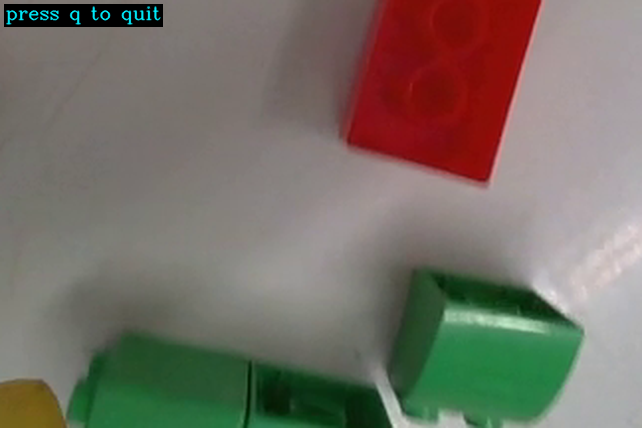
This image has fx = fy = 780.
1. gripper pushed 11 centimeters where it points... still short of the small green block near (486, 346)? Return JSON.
{"estimate": false}
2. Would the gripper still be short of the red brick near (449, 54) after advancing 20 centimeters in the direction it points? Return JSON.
{"estimate": false}
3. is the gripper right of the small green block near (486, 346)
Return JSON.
{"estimate": false}
